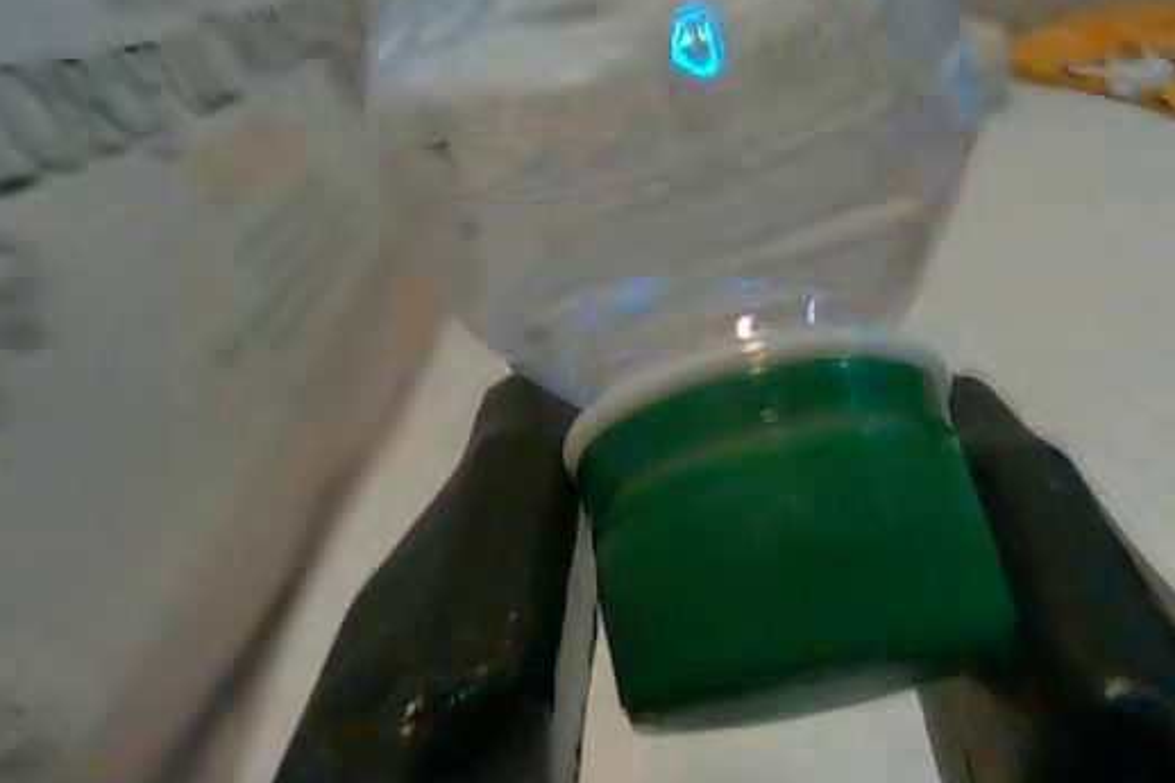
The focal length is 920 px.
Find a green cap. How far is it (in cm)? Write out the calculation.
Location: (792, 541)
Endpoints: (599, 577), (976, 496)
Apparent span = √((976 − 599)² + (577 − 496)²) = 386 px
Actual span ≈ 2.8 cm
Distance = focal length × actual span ÷ apparent span = 920 × 2.8 ÷ 386 = 6.7 cm
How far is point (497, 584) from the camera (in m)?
0.062
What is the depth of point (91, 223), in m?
0.402
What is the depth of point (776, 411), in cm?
6.5
